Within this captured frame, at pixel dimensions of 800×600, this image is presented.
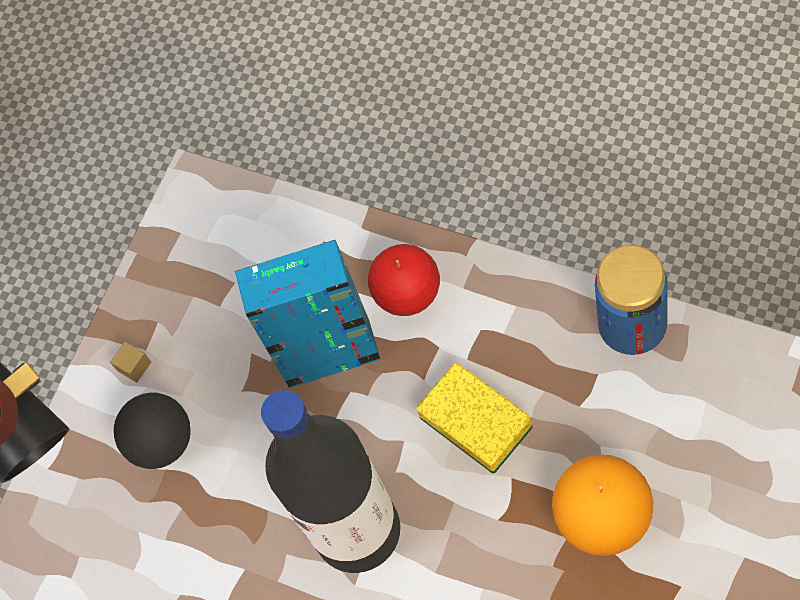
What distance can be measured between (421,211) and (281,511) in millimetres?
971

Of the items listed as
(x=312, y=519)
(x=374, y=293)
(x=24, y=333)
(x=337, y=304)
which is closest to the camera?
(x=312, y=519)

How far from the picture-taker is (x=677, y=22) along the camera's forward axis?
7.783 feet

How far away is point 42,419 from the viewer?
4.258ft

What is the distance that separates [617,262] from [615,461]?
0.535 feet

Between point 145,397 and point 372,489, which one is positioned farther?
point 145,397

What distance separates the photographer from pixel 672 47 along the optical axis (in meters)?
2.36

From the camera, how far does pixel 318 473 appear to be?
1.17 m

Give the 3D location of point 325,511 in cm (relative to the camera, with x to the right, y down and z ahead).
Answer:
(-5.6, 15.8, 120.2)

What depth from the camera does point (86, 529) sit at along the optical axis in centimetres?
141.8

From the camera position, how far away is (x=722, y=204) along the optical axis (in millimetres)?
2244

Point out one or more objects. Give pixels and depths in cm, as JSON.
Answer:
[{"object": "sponge", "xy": [474, 417], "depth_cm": 137.8}, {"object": "block", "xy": [130, 362], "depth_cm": 145.1}]

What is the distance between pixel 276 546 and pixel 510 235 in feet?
3.19

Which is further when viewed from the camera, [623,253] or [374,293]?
[374,293]

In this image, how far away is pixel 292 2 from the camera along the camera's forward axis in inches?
97.93

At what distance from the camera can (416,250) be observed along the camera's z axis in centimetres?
142.3

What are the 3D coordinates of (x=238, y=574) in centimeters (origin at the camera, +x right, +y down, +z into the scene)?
(-13.8, 23.5, 138.1)

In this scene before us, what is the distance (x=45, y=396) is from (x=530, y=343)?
3.462 feet
